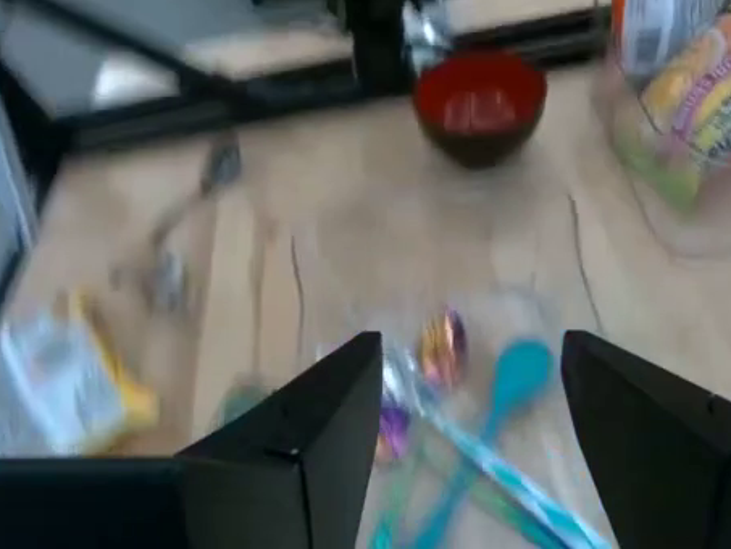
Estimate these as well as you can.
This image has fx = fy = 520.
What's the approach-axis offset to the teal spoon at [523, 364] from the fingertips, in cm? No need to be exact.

That'd be 20 cm.

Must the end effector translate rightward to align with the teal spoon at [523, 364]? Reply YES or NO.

YES.

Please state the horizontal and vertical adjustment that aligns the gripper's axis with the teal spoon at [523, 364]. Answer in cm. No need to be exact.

You'd move 6 cm right and 13 cm down.

